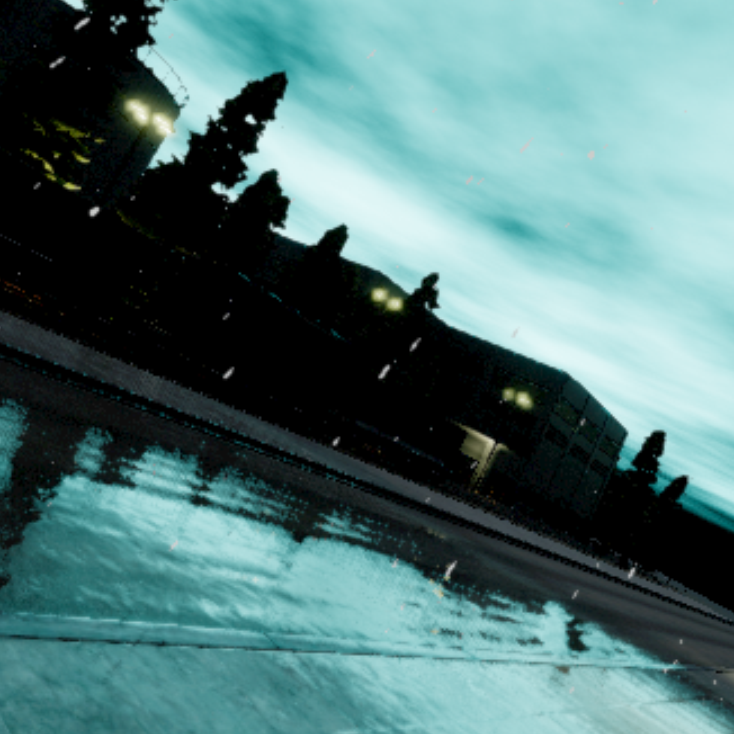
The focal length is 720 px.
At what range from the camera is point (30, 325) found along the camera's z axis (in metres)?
22.2

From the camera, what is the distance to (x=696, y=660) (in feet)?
111

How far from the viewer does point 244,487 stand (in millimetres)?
17479

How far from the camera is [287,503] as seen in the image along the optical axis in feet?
60.5

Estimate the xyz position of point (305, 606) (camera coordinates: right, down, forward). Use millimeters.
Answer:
(-937, 3417, 11462)

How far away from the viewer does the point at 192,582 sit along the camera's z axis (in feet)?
32.4

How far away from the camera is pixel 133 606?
8234 millimetres

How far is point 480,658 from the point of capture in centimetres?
1282

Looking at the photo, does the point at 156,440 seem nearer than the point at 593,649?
Yes

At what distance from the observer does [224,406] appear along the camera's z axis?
29.2 metres

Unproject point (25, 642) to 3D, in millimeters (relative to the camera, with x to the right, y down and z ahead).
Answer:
(-2604, 2028, 5883)

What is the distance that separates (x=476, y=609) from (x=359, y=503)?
294 inches

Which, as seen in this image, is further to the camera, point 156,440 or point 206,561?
point 156,440

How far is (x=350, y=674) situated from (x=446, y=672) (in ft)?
8.70

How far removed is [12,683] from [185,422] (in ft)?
54.4

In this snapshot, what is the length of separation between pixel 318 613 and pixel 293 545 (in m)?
3.24

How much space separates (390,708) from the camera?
871 cm

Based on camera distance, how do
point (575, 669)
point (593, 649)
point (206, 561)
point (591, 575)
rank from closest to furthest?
1. point (206, 561)
2. point (575, 669)
3. point (593, 649)
4. point (591, 575)

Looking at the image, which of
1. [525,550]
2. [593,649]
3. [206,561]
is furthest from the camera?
[525,550]

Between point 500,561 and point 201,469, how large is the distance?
57.0ft

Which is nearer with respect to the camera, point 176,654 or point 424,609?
point 176,654

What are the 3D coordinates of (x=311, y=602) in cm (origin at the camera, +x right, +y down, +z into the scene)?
(-87, 347, 1185)

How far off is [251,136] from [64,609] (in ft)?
119
